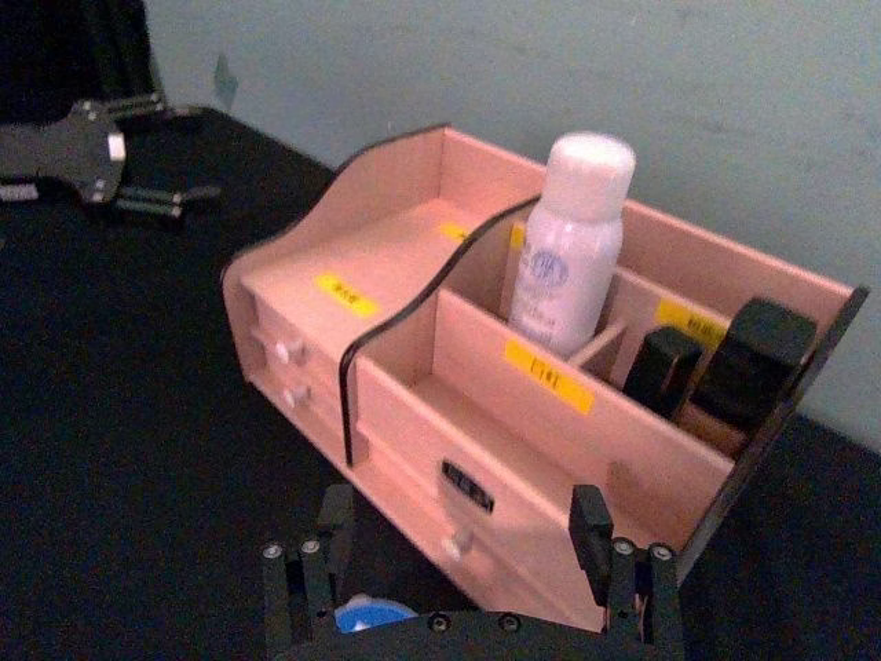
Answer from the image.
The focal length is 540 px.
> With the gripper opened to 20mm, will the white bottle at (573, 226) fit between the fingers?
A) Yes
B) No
B
